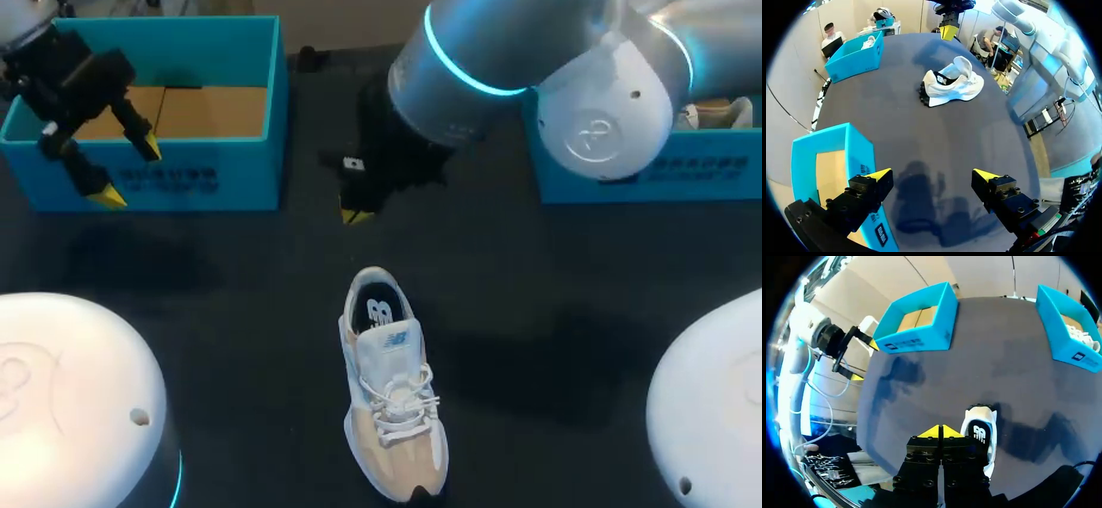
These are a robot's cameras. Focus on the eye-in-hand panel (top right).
Assess if the point at (914,191) is at a larger distance from the camera than the point at (1003,153). Yes or no?
No.
Which object has the greater depth, the point at (913,55) or the point at (949,166)? Tell me briefly.
I think the point at (913,55).
Estimate the distance between the camera and the point at (883,80). Round it. Tell me briefly.
Its depth is about 44 centimeters.
How far does the camera sit from the point at (883,177)? Round it. Tell me briefly.
The point at (883,177) sits about 8 centimeters away.
What's the z-distance of the point at (1024,145) from the camera? Round it. Tell me briefly.
That's 37 centimeters.
need distance the point at (1003,153) to the point at (913,55)
Round it. Tell me briefly.
It comes to 68 centimeters.
Distance from the point at (949,166) to the point at (1024,145)? Round it. Tell me briefly.
Somewhere around 37 centimeters.
